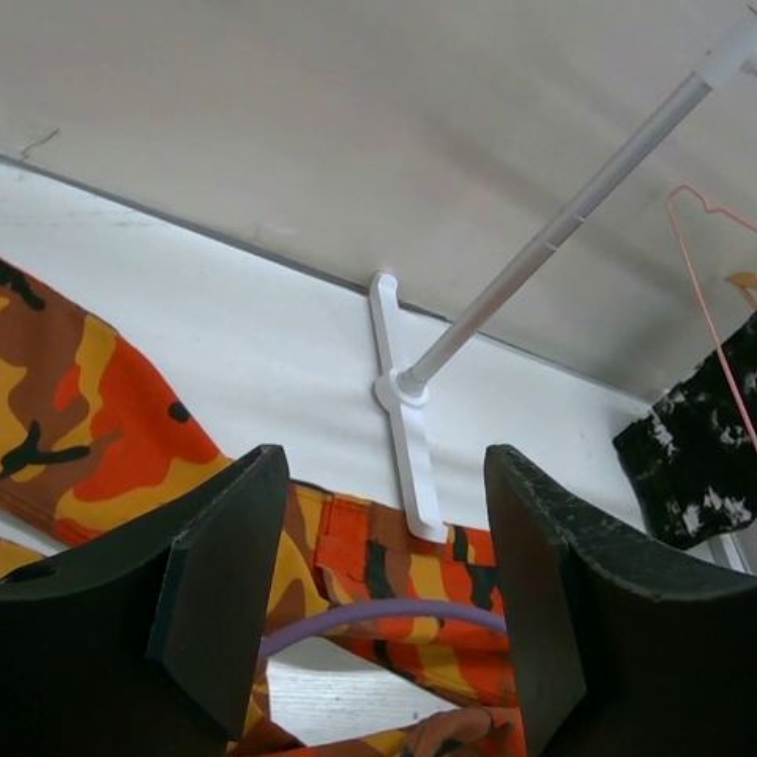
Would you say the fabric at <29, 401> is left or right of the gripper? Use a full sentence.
With the gripper as reference, the fabric at <29, 401> sits to the left.

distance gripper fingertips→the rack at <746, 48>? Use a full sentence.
Distance from the claw tips to the rack at <746, 48> is estimated at 443 mm.

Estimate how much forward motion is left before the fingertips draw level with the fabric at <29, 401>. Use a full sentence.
The remaining forward travel before the fingers are even with the fabric at <29, 401> is 214 mm.

